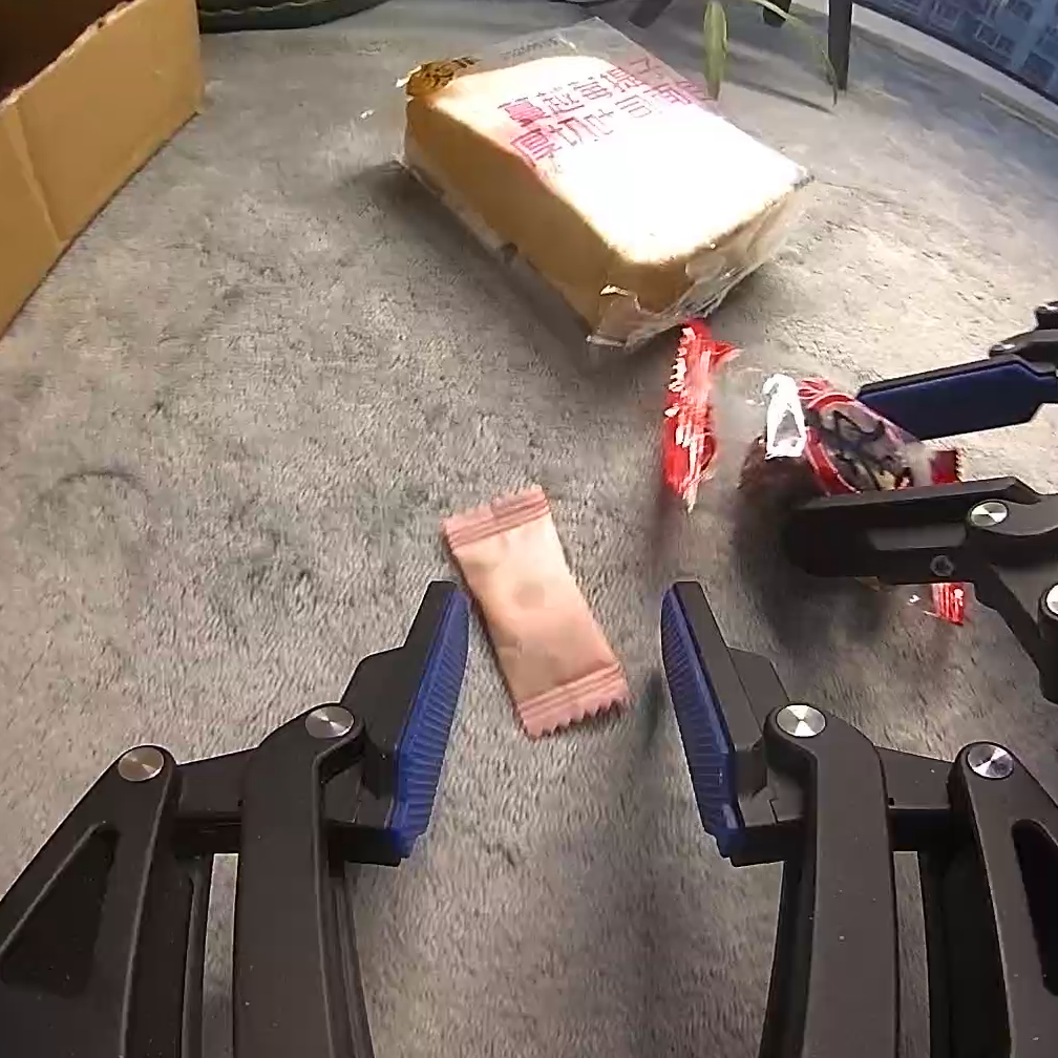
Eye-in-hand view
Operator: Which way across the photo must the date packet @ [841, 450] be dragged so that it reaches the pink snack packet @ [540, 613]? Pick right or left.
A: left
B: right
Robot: A
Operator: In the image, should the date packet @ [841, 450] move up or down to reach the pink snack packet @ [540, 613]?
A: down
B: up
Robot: A
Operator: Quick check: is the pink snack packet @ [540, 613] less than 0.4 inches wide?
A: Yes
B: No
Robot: B
